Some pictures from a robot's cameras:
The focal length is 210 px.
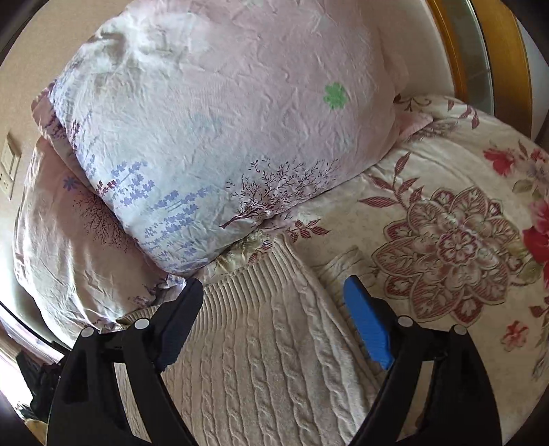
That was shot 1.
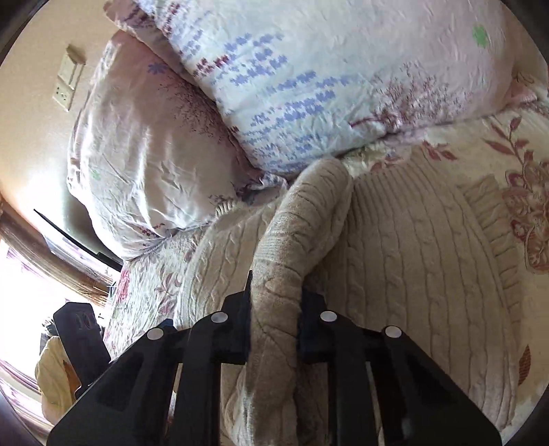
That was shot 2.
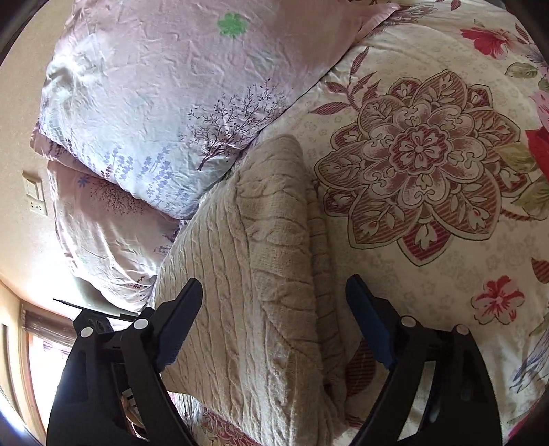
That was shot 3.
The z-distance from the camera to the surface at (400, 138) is 4 inches.
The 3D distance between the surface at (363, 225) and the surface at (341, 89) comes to 5 inches.
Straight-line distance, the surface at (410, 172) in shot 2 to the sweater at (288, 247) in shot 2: 6 inches.
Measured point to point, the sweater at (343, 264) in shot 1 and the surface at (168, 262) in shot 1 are 9 inches apart.
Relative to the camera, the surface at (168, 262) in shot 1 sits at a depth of 10 inches.
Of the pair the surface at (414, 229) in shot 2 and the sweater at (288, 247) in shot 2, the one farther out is the surface at (414, 229) in shot 2.
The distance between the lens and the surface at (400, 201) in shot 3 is 4 inches.
